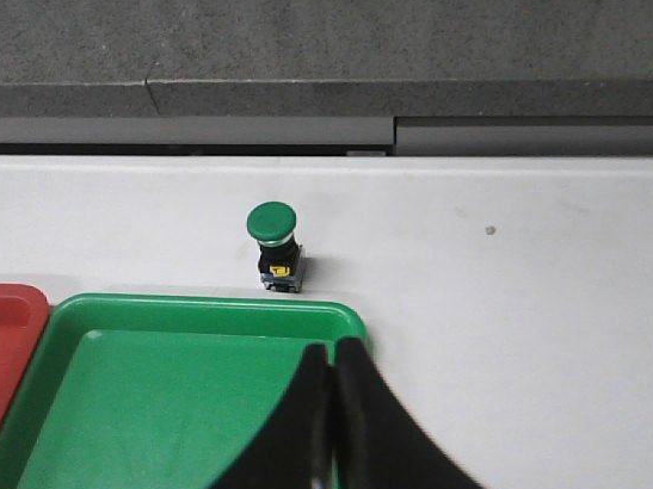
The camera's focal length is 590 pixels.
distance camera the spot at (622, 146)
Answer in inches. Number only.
21.7

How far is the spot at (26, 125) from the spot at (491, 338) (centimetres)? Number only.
50.3

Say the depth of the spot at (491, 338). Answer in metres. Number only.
0.449

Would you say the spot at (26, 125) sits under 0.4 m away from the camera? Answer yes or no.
No

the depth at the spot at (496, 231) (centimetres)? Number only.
51.0

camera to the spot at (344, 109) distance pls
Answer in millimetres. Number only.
529

